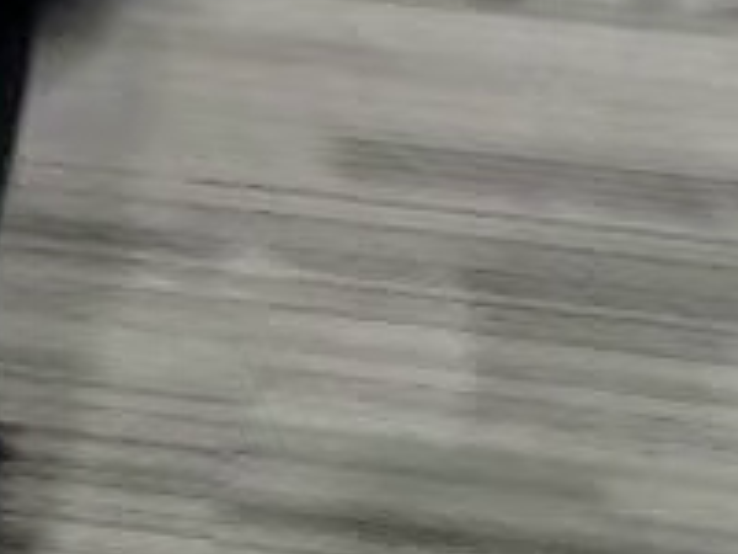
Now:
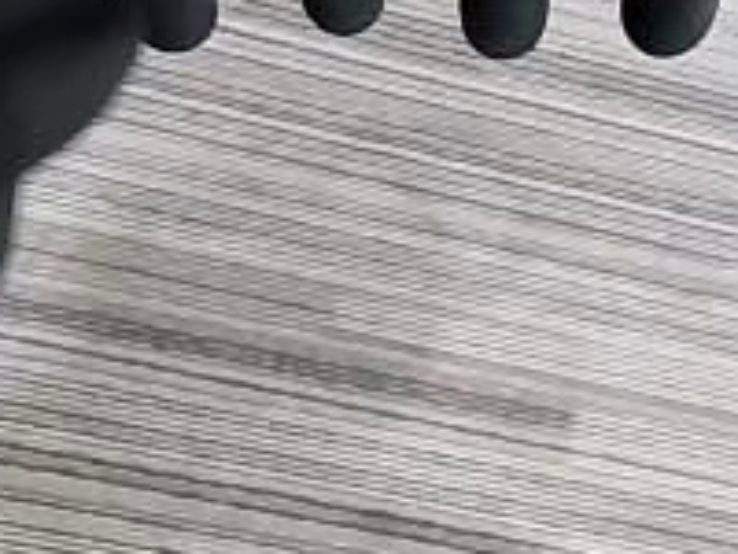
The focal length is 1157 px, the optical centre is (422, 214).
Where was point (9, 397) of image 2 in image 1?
out of view
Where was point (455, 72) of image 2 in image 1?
[701, 226]
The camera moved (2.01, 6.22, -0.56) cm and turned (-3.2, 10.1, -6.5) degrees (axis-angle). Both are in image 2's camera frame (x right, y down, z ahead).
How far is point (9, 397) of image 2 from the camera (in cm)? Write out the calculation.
In image 1: out of view, so can't triangulate
Depth by eye ≈ 53.7 cm
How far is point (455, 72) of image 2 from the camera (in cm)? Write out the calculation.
In image 1: (701, 226)
Lens distortion: small
Without the rotation = (701, 226) rotated by (3.2, -10.1, 6.5) degrees = (493, 181)
Shift in y = 181 - 72 = 109 px
Pixels from centre = 181 - 214 = -33 px
Depth = (focal length · move down - pixels from centre · move ahead) / shift = (1157 · 6.22 - (-33) · (-0.56)) / 109 = (7196.54 - 18.48) / 109 = 7178.06 / 109 = 65.9 cm
